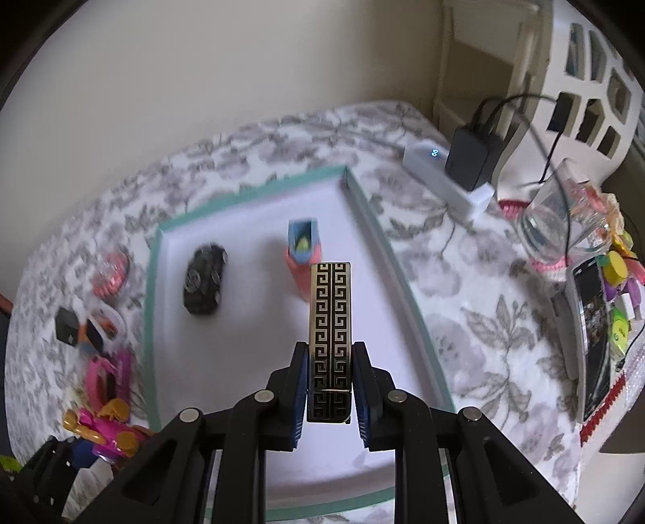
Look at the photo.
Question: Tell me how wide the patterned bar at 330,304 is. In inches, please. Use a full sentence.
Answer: The true width of the patterned bar at 330,304 is 0.8 inches.

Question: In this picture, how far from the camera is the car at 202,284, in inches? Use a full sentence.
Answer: The camera is separated from the car at 202,284 by 7.7 inches.

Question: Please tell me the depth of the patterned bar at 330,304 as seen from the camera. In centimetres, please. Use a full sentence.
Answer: The z-distance from the camera to the patterned bar at 330,304 is 12.1 centimetres.

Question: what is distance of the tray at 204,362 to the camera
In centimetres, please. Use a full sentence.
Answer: The range from the camera to the tray at 204,362 is 19.3 centimetres.

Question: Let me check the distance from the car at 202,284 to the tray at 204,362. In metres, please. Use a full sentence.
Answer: Measured point to point, the car at 202,284 and the tray at 204,362 are 0.069 metres apart.

